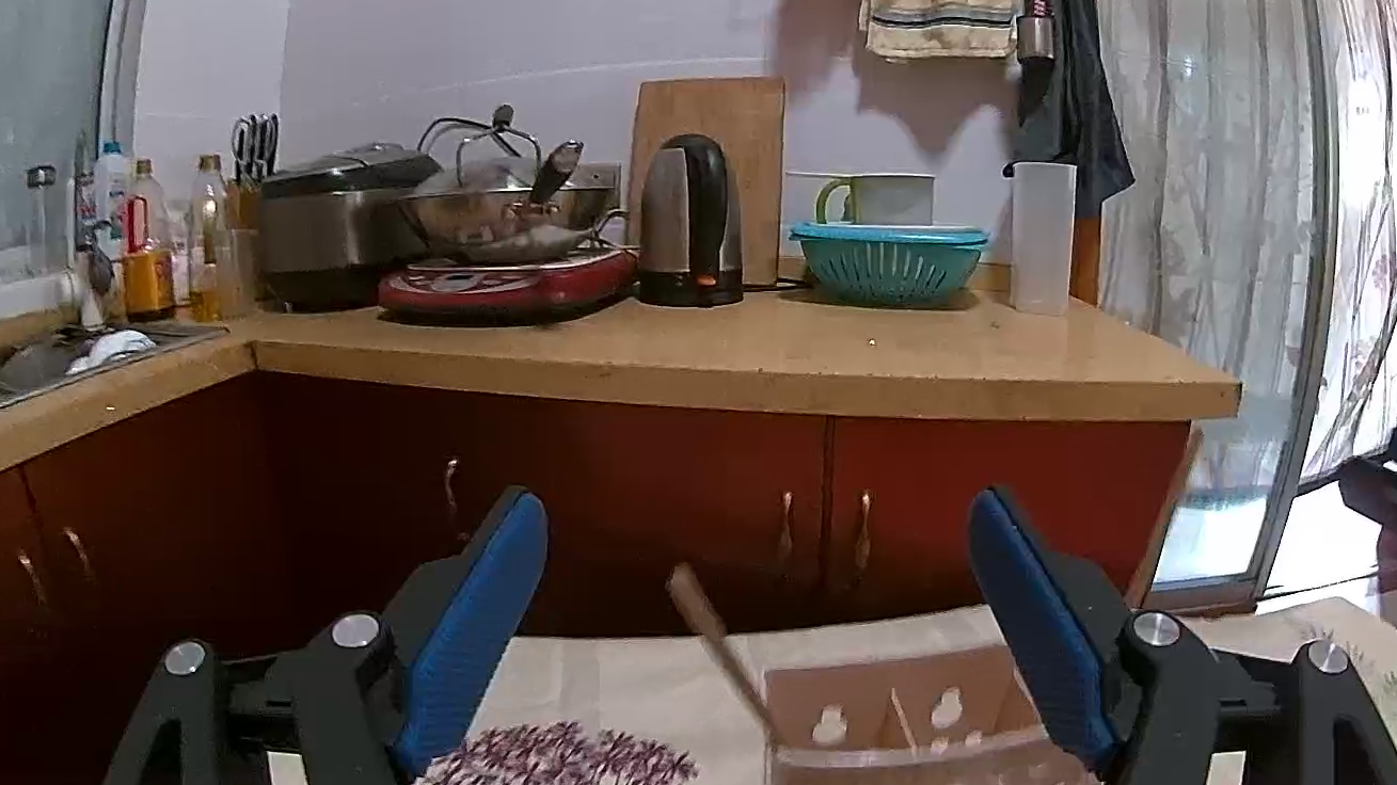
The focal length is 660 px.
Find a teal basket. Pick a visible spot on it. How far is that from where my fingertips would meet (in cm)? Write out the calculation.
Where the fingertips would meet: pixel (757, 499), depth ≈ 13.1 cm
Teal basket: pixel (887, 267), depth ≈ 86.0 cm
Forward = object depth - fingertip depth = 86.0 - 13.1 = 72.9 cm
Right of the fingertips ≈ 17.1 cm
Down from the fingertips ≈ -11.5 cm
Distance = sqrt(forward^2 + right^2 + down^2) = sqrt(72.9^2 + 17.1^2 + (-11.5)^2) = 75.8 cm
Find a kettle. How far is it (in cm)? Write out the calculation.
Location: (692, 213)
Opposite edges: (640, 220), (740, 220)
Apparent size = 740 - 640 = 100 px
Physical size ≈ 13.6 cm
Distance = focal length * physical size / apparent size = 660 * 13.6 / 100 = 89.8 cm
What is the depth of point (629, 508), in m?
0.635
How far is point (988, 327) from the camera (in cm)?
76.1
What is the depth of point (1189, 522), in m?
1.303
